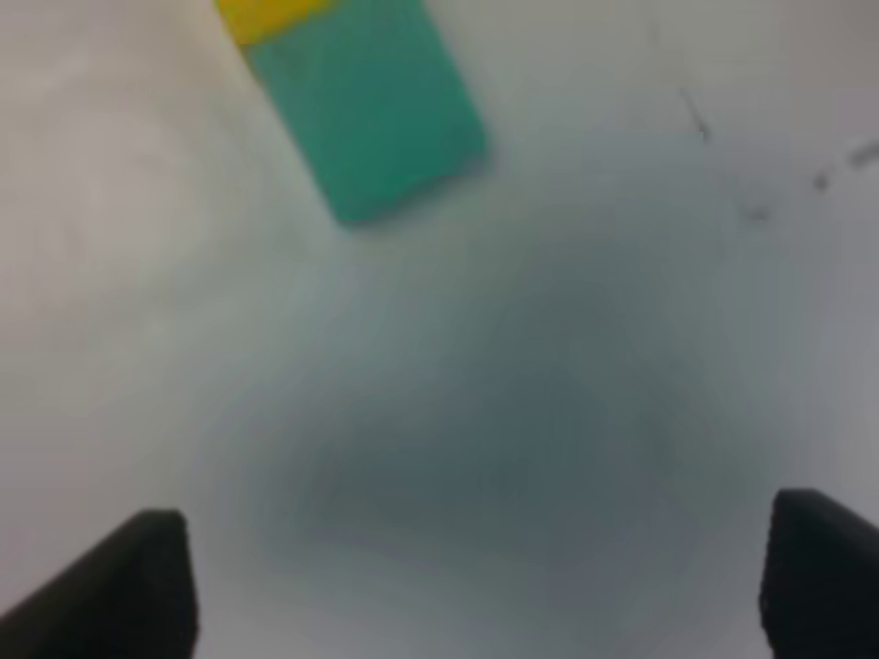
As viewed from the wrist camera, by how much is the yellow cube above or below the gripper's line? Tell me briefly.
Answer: 2.5 inches up in the wrist view.
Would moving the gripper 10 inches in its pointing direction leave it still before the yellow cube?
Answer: No
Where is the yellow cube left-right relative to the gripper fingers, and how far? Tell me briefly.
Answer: Maybe 1.8 inches left.
